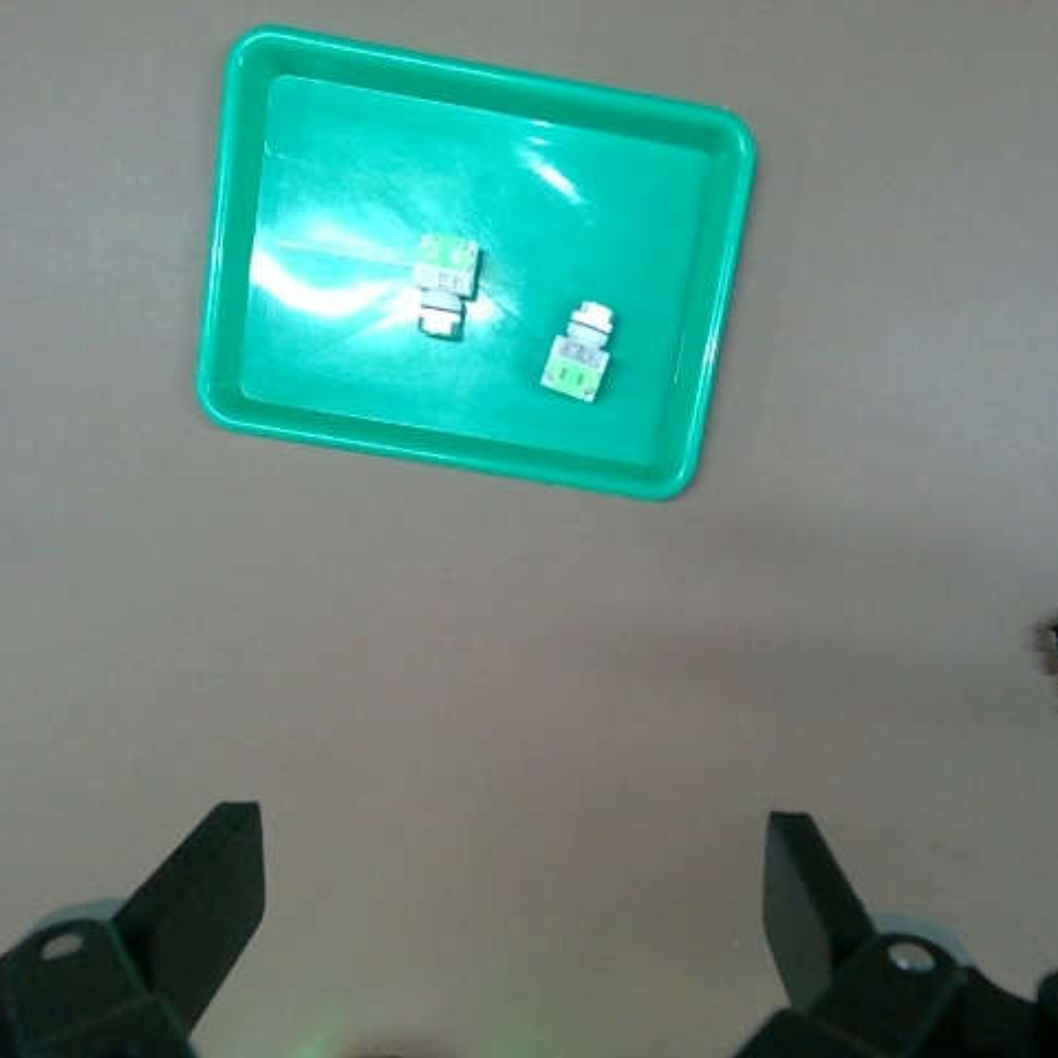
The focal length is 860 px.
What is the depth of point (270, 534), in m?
0.604
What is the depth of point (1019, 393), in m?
0.598
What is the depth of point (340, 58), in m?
0.530
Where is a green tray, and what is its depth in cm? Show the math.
Position in the image: (298, 395)
Endpoints: (213, 220), (725, 314)
Apparent span = √((725 - 213)² + (314 - 220)²) = 521 px
Actual span ≈ 33.6 cm
Depth = focal length × actual span / apparent span = 860 × 33.6 / 521 = 55.5 cm
